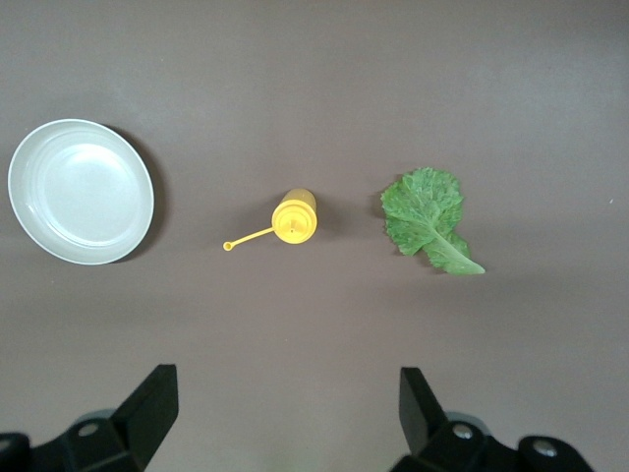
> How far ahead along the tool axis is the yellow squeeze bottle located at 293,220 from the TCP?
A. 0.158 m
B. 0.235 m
B
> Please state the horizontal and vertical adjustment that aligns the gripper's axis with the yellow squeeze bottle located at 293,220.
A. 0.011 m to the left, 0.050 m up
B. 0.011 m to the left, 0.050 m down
A
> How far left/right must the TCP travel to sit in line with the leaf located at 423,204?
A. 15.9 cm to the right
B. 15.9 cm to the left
A
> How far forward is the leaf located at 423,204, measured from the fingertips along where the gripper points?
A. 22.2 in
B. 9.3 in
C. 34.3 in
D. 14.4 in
D
